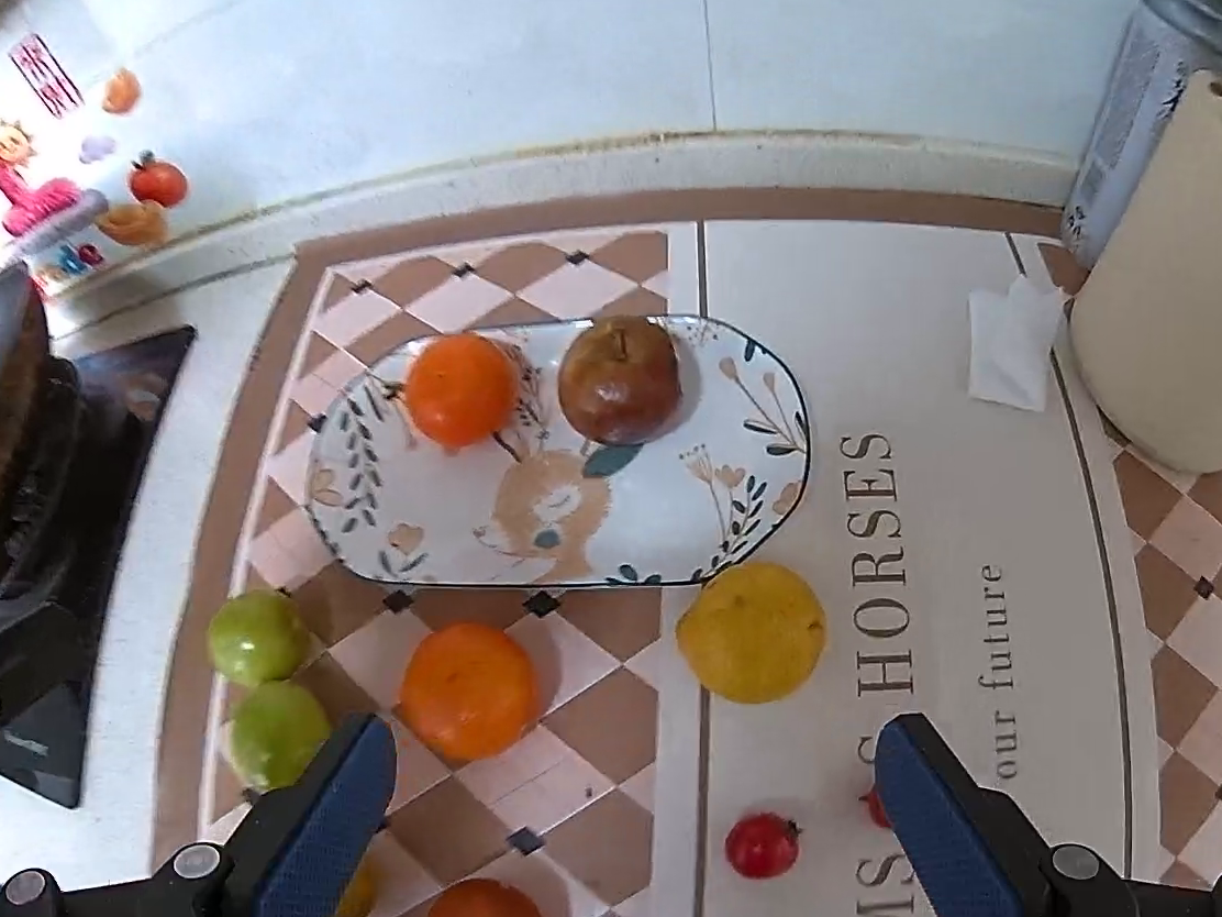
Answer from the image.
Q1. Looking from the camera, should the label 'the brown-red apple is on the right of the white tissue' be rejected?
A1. Yes.

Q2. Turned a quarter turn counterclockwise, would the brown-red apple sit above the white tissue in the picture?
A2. No.

